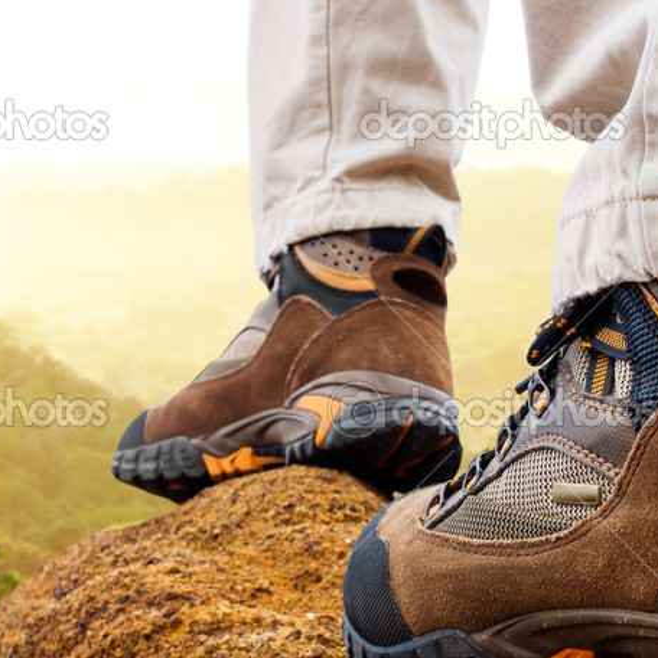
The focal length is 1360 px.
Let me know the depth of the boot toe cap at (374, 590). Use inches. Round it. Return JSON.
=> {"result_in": 24}
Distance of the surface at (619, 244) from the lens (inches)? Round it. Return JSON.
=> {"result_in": 21}
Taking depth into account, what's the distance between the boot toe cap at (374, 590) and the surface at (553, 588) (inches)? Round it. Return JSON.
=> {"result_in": 4}
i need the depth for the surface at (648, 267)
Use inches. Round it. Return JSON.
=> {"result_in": 21}
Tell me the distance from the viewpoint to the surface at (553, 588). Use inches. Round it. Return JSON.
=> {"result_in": 22}
